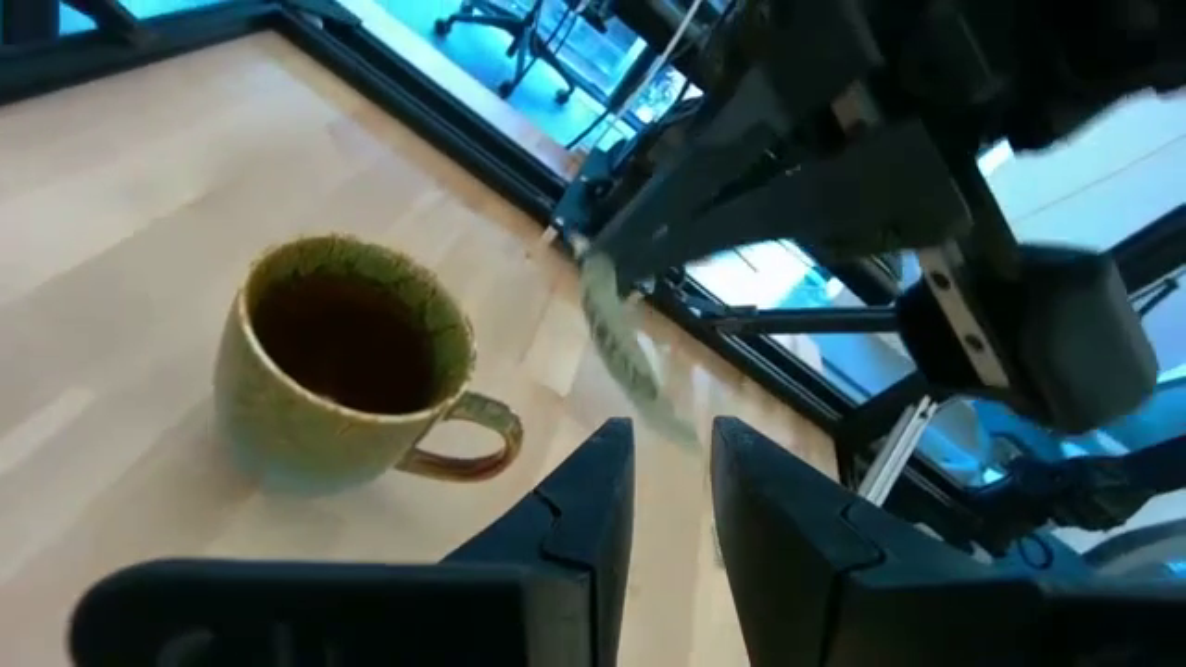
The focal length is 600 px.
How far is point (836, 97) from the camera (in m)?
0.132
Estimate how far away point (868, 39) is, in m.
0.127
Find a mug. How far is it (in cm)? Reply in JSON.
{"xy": [347, 352], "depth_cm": 32.1}
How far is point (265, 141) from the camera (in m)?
0.445
